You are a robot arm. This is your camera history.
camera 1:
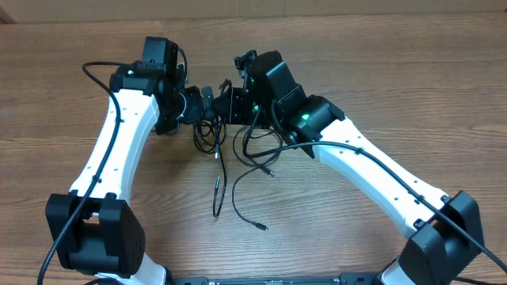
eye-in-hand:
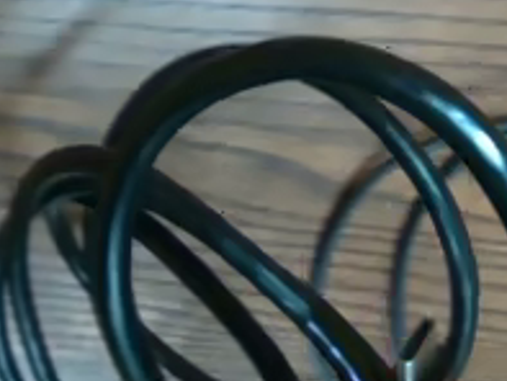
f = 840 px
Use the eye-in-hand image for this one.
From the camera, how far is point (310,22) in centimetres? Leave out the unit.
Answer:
23.1
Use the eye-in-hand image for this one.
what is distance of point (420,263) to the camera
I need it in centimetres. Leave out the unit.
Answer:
26.4
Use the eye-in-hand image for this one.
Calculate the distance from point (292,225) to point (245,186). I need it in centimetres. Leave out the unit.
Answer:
1.9
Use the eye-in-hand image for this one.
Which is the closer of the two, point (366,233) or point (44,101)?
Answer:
point (44,101)
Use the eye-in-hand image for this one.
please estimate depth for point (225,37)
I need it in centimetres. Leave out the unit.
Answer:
22.5
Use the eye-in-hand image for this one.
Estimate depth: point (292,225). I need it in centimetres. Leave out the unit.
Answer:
24.7
